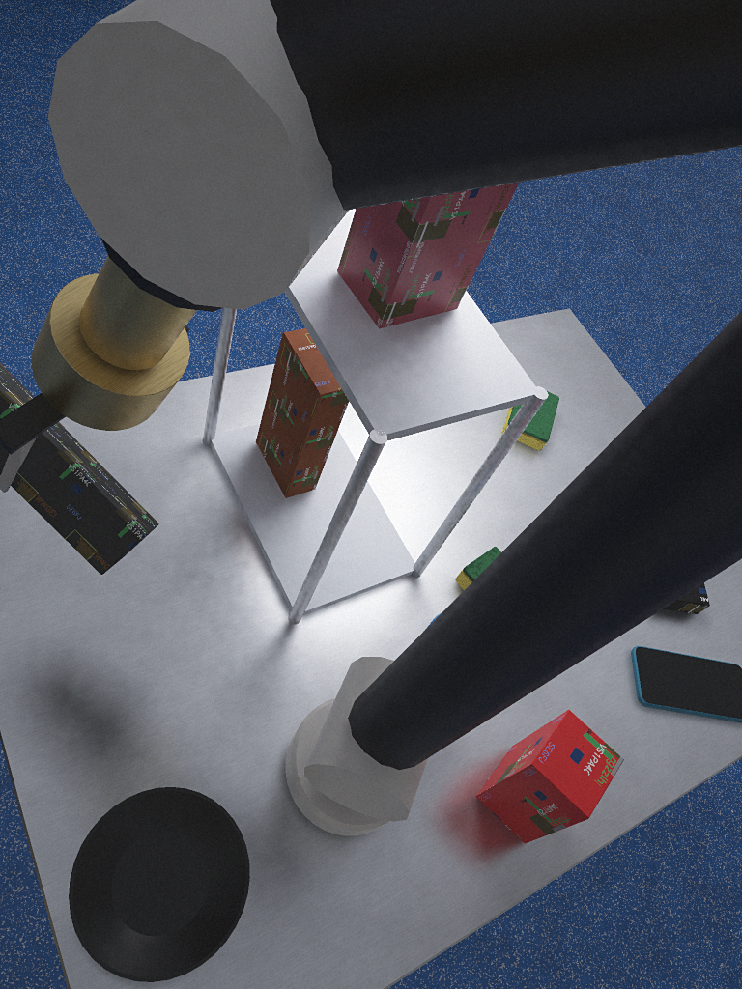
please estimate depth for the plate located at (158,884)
630 mm
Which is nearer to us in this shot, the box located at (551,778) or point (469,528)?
the box located at (551,778)
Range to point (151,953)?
597 mm
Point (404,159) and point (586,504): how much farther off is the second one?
101 mm
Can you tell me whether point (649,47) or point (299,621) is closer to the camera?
point (649,47)
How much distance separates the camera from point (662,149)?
204 mm
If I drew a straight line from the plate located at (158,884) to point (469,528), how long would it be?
508 mm
